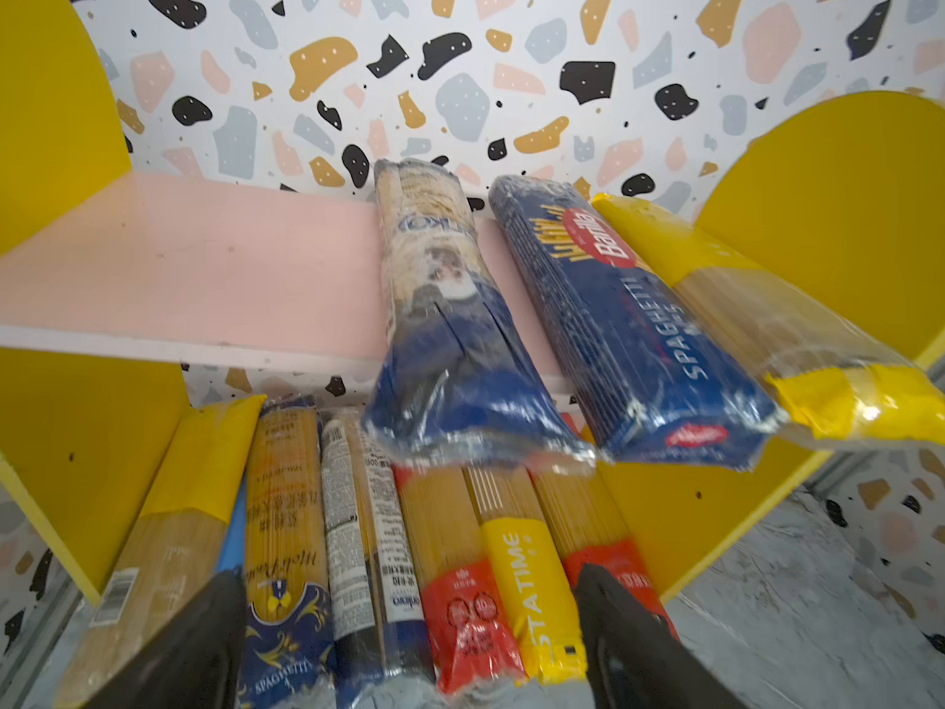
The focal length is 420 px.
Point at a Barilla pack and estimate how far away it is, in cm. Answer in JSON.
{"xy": [672, 404], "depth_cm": 15.9}
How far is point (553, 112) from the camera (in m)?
0.44
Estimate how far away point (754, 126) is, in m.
0.45
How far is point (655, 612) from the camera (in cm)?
36.0
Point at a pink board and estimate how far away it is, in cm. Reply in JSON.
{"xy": [183, 270], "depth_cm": 24.0}
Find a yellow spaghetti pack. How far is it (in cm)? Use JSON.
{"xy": [853, 393], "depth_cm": 18.6}
